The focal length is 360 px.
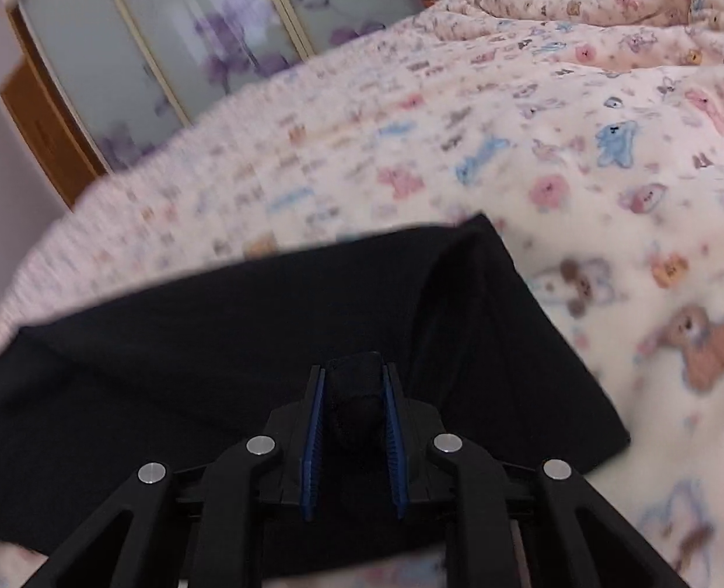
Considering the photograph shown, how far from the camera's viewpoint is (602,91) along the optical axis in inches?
8.63

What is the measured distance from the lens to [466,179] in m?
0.23

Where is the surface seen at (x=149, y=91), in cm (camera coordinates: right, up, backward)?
(-132.2, 126.0, -169.5)

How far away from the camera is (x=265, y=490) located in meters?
0.07

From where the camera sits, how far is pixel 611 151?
7.02 inches

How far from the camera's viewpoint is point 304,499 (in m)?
0.06

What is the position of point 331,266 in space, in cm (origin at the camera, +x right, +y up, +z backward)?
(-1.7, 1.5, -20.0)

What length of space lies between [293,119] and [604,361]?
23.24 inches

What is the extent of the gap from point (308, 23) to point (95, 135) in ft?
5.30

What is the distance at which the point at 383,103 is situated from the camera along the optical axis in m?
0.40

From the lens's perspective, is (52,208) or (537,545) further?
(52,208)

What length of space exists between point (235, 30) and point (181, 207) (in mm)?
1846

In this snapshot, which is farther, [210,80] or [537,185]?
[210,80]

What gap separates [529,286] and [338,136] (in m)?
0.32

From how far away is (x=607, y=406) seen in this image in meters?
0.10

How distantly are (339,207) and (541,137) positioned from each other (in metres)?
0.17

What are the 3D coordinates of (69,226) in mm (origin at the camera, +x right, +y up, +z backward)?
(-955, 213, -872)

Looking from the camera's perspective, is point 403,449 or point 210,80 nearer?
point 403,449

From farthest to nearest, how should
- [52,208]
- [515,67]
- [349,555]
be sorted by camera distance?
[52,208] > [515,67] > [349,555]

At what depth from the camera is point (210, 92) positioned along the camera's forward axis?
5.874ft

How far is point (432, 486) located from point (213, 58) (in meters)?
2.31

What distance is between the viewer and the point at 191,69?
166.9cm

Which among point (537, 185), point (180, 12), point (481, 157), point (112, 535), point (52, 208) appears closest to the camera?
point (112, 535)
